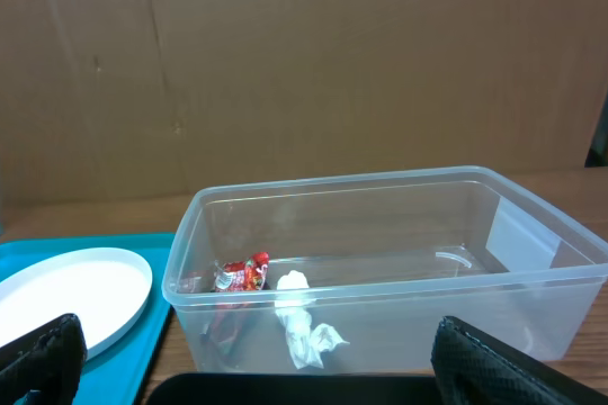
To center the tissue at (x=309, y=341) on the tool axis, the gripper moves 4 centimetres to the right and 14 centimetres down.
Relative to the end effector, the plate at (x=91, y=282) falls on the left.
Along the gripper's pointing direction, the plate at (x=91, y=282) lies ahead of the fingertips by 27 centimetres.
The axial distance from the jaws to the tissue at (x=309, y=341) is 14 centimetres.
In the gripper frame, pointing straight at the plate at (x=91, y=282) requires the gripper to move down.
